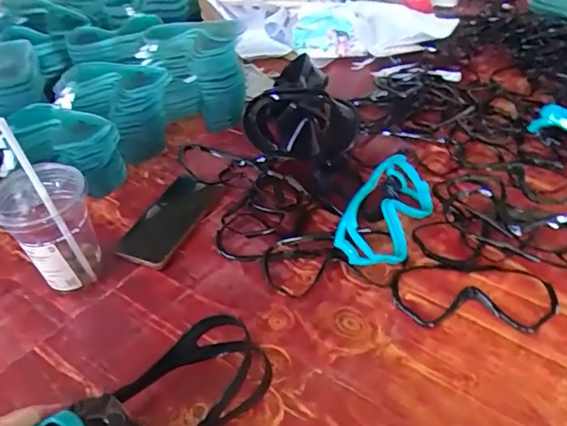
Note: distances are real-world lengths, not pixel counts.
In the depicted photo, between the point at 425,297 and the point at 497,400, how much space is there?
0.123m

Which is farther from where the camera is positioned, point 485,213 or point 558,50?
point 558,50

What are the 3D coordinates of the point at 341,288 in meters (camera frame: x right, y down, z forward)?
(0.064, 0.083, 0.550)

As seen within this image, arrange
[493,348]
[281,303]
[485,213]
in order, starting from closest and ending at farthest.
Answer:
[493,348], [281,303], [485,213]

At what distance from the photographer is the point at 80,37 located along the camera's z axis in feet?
2.671

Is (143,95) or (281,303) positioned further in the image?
(143,95)

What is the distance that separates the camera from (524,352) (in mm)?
483

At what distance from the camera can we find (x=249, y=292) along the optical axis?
55.2cm

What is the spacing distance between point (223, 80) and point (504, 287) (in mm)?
470

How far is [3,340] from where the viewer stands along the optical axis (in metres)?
0.522

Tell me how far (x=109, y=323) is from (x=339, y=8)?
2.244 feet

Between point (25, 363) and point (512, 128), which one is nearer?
point (25, 363)

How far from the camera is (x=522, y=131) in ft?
2.318

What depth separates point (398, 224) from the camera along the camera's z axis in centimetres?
57.6

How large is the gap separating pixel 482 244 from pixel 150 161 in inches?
18.54

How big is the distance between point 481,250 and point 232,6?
0.771 m

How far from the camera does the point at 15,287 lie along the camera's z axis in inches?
23.01

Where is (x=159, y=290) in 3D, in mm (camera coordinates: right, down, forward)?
(-140, 88, 563)

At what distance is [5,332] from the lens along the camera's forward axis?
0.529m

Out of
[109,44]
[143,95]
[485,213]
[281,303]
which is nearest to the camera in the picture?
[281,303]

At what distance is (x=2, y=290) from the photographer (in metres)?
0.585

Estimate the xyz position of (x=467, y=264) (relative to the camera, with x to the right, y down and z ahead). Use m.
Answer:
(0.204, 0.057, 0.555)

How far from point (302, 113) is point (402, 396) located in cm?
41.9
